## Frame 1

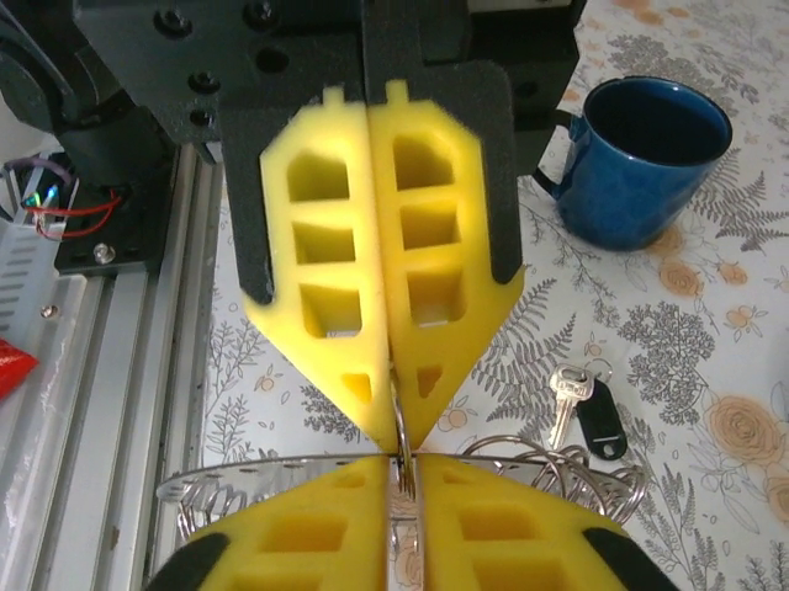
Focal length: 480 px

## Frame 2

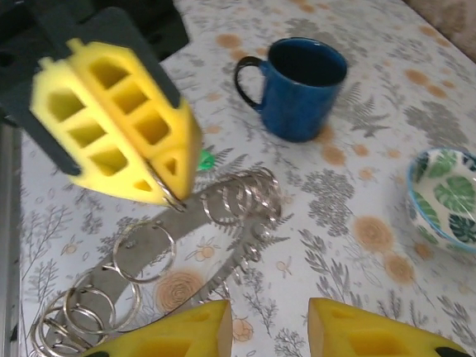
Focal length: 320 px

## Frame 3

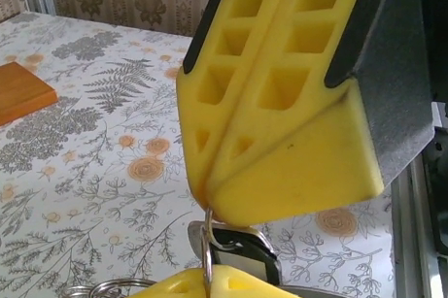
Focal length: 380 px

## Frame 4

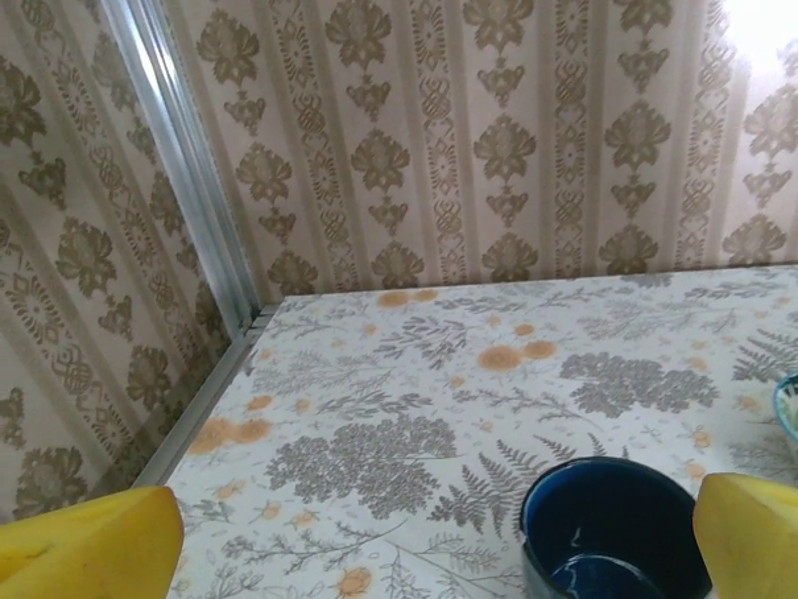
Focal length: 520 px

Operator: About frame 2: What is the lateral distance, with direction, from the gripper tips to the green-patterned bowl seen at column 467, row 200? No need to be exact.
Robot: 220 mm to the right.
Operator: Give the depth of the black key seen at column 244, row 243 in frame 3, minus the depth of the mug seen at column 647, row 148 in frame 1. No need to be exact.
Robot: -244 mm.
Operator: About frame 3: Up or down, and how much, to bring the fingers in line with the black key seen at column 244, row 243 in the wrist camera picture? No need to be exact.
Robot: 6 mm up.
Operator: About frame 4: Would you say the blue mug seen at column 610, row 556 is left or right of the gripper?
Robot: Right.
